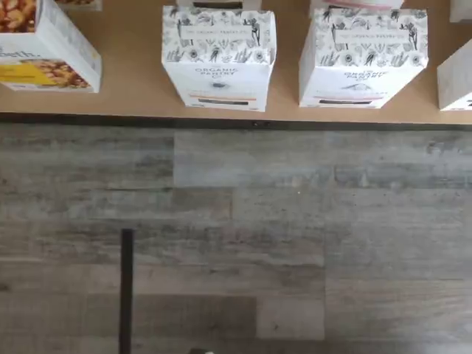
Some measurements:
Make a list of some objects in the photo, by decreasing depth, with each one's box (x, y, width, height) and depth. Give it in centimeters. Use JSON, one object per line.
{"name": "white patterned box", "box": [437, 41, 35, 70], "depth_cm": 59.8}
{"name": "white yellow cereal box", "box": [0, 0, 102, 92], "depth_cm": 50.9}
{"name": "white patterned box", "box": [162, 7, 115, 104], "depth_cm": 48.1}
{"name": "white patterned box", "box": [299, 8, 129, 100], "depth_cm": 48.1}

